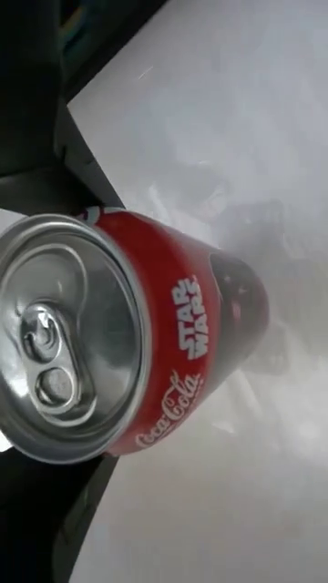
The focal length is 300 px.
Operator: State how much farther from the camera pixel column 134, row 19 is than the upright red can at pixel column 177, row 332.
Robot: Around 11.2 centimeters deeper.
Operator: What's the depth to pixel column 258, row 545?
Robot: Around 17.6 centimeters.
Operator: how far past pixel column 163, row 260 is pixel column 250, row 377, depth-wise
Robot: Roughly 10.1 centimeters.
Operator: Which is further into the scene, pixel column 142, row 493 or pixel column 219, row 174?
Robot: It's pixel column 142, row 493.
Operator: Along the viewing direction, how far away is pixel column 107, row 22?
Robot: Looks like 18.0 centimeters.
